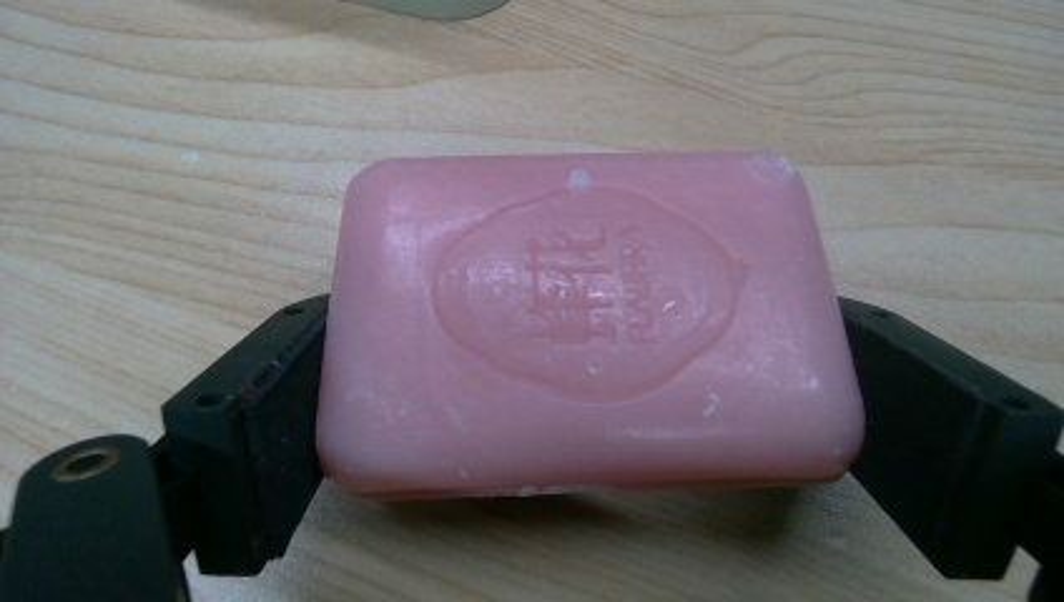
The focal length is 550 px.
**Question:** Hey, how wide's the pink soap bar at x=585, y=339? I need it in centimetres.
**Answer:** I'd estimate 4.6 centimetres.

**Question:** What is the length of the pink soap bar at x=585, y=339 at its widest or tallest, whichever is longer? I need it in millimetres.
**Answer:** About 70 millimetres.

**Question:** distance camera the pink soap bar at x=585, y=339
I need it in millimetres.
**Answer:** 70 millimetres from the camera.

